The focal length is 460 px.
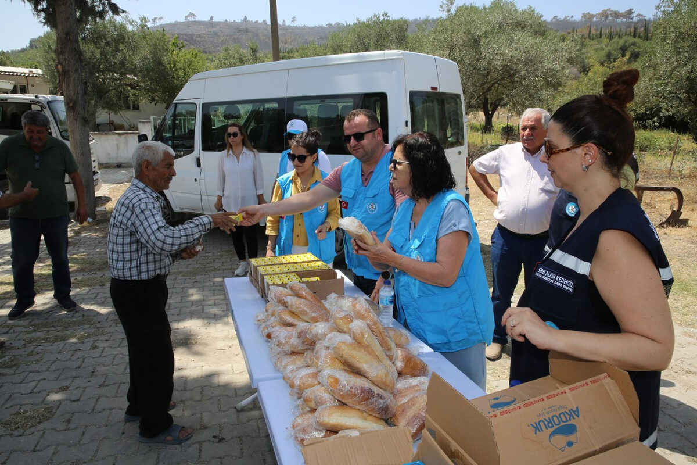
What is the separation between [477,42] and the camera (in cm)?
2247

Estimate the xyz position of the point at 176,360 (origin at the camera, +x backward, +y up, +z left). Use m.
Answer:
(-4.32, -1.20, 1.61)

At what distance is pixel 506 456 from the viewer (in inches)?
44.8

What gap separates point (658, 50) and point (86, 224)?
24.1 metres

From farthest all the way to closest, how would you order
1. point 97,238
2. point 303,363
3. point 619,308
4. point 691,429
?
1. point 97,238
2. point 691,429
3. point 303,363
4. point 619,308

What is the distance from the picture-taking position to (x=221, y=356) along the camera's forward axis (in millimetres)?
4418

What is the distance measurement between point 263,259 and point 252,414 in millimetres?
1176

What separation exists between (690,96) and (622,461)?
2547cm

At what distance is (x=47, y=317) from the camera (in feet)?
17.4

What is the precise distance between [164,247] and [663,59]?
81.8ft

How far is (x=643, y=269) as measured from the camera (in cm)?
137

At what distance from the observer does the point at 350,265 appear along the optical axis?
3520 mm

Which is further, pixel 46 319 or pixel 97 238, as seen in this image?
pixel 97 238

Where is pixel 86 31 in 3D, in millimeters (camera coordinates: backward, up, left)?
(-26016, 11329, 14729)

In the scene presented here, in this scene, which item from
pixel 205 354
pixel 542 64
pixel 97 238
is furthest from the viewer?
pixel 542 64

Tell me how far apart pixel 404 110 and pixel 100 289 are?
468cm

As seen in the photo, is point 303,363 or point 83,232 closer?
point 303,363

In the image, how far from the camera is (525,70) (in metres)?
22.4

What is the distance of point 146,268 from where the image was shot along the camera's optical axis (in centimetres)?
279

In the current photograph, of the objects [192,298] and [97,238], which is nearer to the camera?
[192,298]

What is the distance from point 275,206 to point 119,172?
16477 millimetres

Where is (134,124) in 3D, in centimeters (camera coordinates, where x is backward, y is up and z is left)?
(-3075, 721, 1424)

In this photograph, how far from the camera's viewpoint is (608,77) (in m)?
3.10
